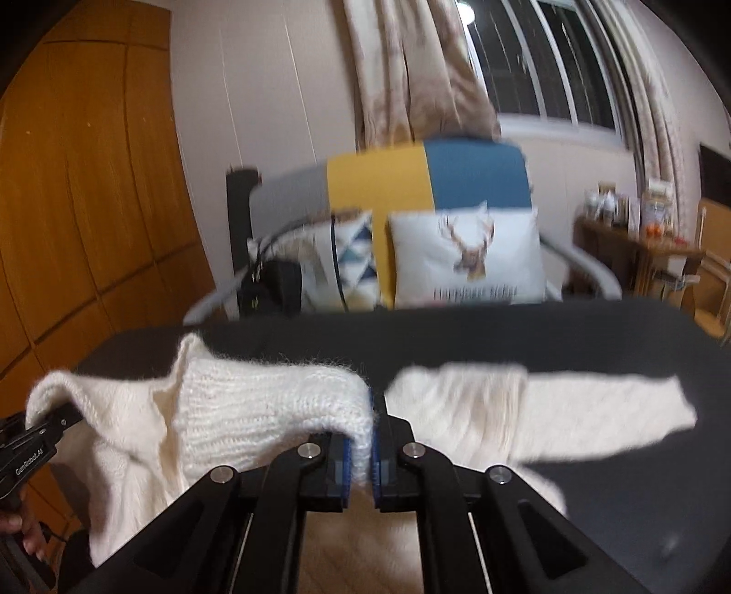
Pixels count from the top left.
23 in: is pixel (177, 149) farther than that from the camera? yes
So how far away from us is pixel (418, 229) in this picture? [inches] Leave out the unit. 34.3
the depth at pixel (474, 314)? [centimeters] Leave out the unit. 43.9
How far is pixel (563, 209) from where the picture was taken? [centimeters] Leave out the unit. 107.0
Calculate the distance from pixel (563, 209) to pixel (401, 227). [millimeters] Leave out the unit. 873
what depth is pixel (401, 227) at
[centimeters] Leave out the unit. 90.5
